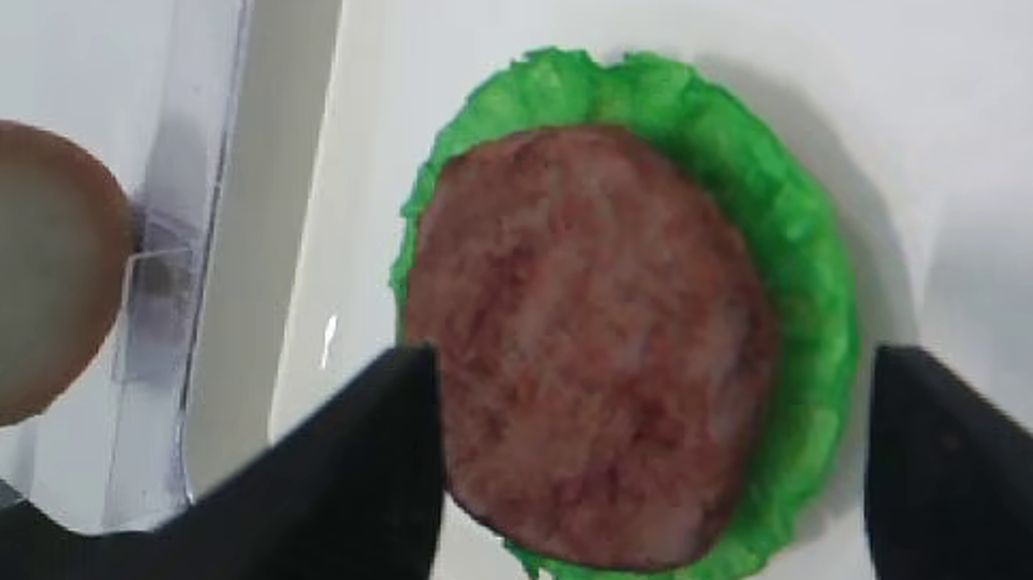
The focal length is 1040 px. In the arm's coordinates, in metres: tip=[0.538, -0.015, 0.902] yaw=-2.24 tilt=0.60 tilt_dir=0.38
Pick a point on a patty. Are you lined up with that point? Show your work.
Patty: pixel (587, 292)
Where the gripper would land if lowered vertically: (919, 283)
Gap right in the picture: about -0.048 m
Gap up in the picture: about 0.001 m
Picture right, in the arm's axes = (cos(yaw), sin(yaw)) = (cos(-2.24), sin(-2.24)) = (-0.620, -0.784)
Picture up, in the arm's axes = (-sin(yaw), cos(yaw)) = (0.784, -0.620)
Move = gap right * picture right + gap up * picture up = -0.048 * (-0.620, -0.784) + 0.001 * (0.784, -0.620) = (0.031, 0.037) m
Goal = tip + move = (0.538, -0.015) + (0.031, 0.037) = (0.569, 0.022) m
Distance to move = sqrt(0.031^2 + 0.037^2) = 0.048 m
Lined up (within 0.02 m)? 0.048 >= 0.02, so no
